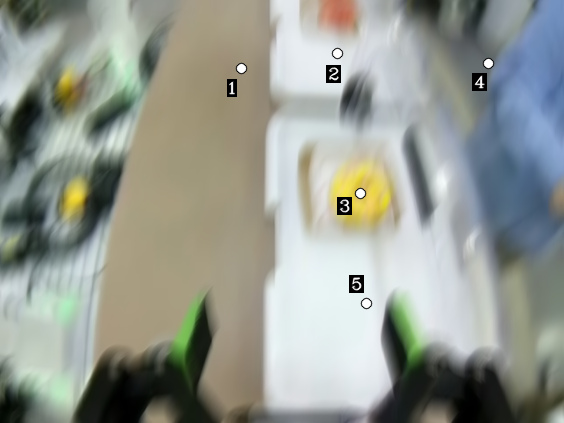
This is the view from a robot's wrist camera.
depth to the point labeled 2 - 63.1 centimetres
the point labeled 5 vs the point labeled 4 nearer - the point labeled 5
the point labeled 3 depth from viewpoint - 46.0 centimetres
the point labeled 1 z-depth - 59.9 centimetres
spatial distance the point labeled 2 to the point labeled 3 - 36.7 centimetres
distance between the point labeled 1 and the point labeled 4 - 270.2 centimetres
